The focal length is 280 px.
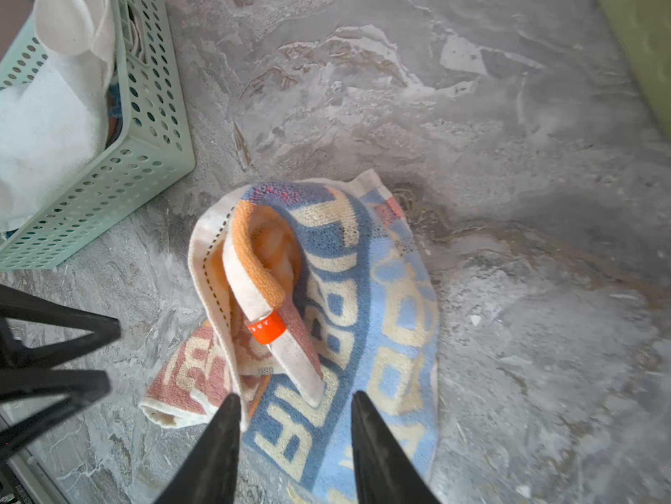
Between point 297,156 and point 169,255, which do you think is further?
point 169,255

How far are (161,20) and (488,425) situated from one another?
46.2cm

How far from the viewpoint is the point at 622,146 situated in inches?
6.70

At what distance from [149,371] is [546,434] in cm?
32.8

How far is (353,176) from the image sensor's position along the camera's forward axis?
21.8 cm

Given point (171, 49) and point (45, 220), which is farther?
point (171, 49)

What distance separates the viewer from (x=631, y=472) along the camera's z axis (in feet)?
0.521

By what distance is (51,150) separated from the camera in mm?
297

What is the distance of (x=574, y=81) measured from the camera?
0.587ft

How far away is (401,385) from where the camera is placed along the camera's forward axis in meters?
0.170

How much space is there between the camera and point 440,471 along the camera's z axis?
0.604ft

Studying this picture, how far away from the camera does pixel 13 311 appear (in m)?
0.133

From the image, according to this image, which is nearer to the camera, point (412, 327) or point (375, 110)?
point (412, 327)

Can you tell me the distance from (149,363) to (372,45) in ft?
1.150

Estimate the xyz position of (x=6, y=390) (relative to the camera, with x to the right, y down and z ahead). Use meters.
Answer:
(-0.142, 0.057, 0.103)

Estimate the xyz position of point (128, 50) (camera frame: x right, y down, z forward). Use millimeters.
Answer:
(-184, -169, 225)

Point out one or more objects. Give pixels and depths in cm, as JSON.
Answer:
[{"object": "mint basket", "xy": [120, 187], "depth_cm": 25.3}]

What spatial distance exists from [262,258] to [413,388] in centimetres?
11.8
